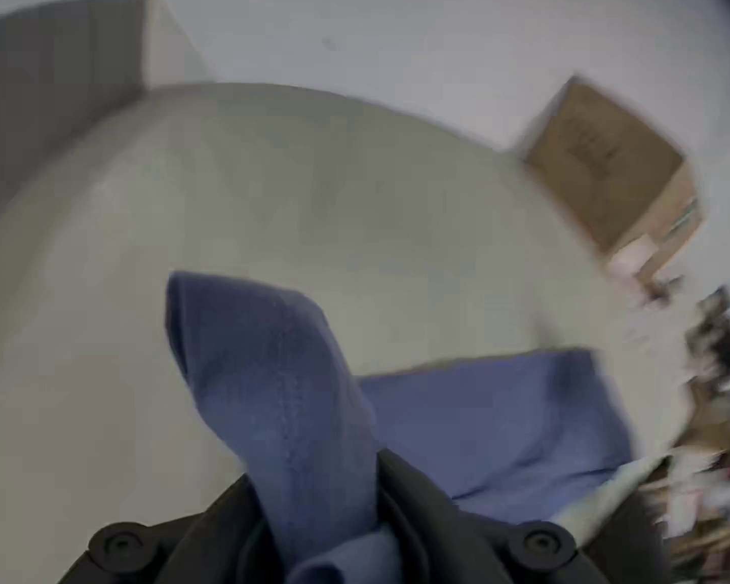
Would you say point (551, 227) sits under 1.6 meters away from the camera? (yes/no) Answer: yes
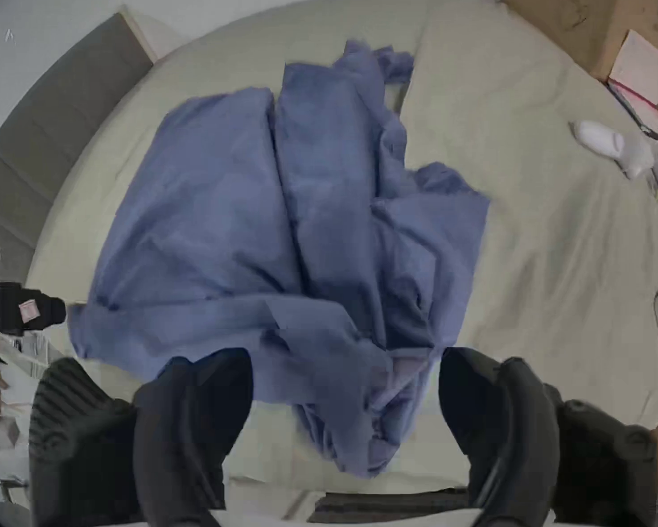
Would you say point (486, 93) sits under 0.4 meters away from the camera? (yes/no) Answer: yes
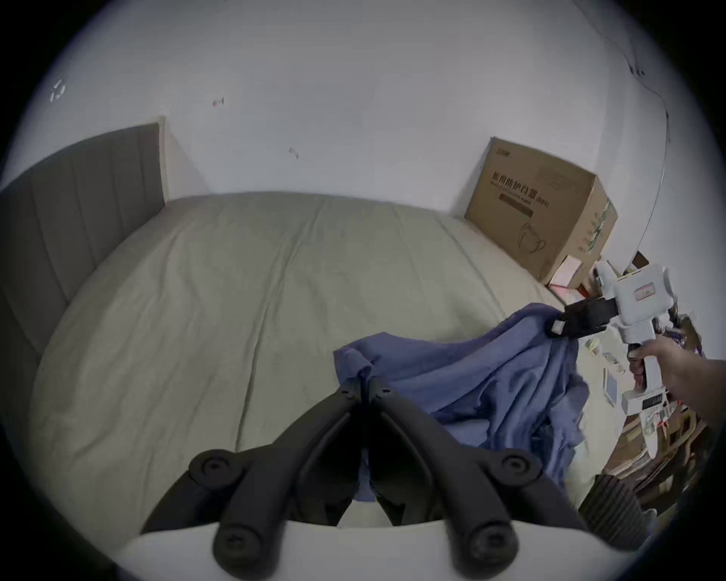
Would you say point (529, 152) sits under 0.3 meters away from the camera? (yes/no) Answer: no
